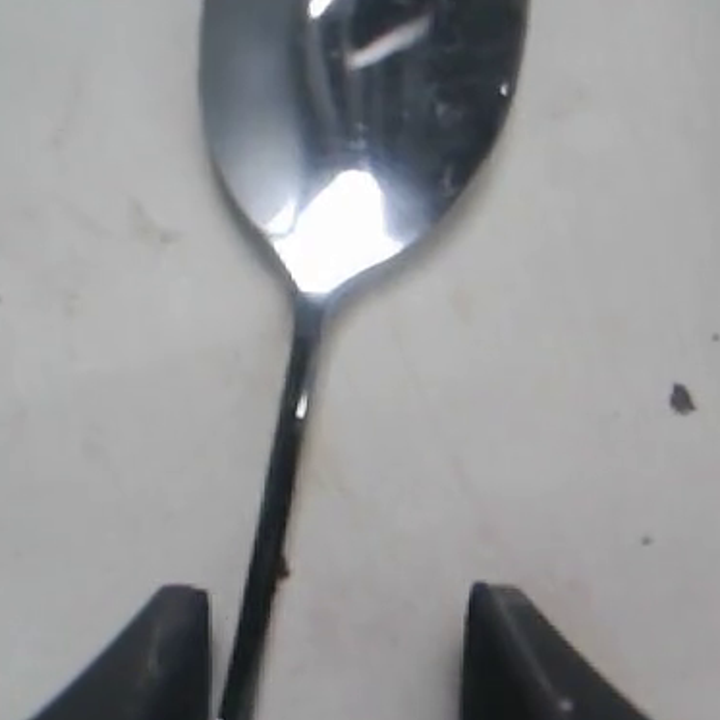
wrist camera: gripper needs up or down to point at the spoon? Tell me briefly.
Up, toward the spoon.

please estimate depth for the spoon
Tell me briefly.
Roughly 4.6 inches from the viewpoint.

